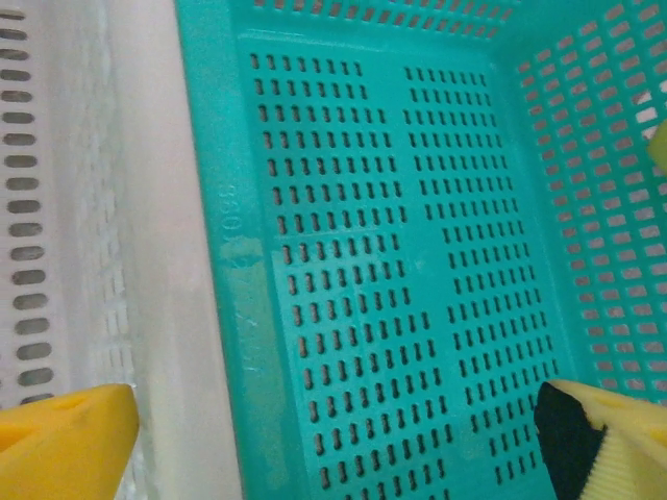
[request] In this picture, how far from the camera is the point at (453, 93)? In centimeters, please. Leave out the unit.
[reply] 26.6
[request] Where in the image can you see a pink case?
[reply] Pink case not visible
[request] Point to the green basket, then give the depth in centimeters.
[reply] (208, 208), 8.8 centimeters
